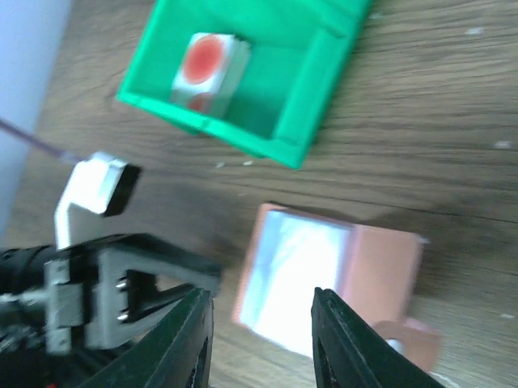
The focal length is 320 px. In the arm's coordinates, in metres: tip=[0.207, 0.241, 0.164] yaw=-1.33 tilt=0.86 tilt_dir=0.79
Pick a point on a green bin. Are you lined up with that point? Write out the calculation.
Green bin: at (303, 40)
Where the gripper would land if lowered straight down: (368, 292)
Offset right in the picture ≈ -0.036 m
Offset up in the picture ≈ 0.209 m
Picture right, in the arm's axes = (cos(yaw), sin(yaw)) = (cos(-1.33), sin(-1.33)) = (0.238, -0.971)
Picture up, in the arm's axes = (-sin(yaw), cos(yaw)) = (0.971, 0.238)
Move = offset right * picture right + offset up * picture up = -0.036 * (0.238, -0.971) + 0.209 * (0.971, 0.238) = (0.194, 0.085) m
New position = tip + move = (0.207, 0.241) + (0.194, 0.085) = (0.401, 0.326) m
Length of the move = sqrt(0.194^2 + 0.085^2) = 0.212 m
Lined up (within 0.02 m)? 0.212 >= 0.02, so no
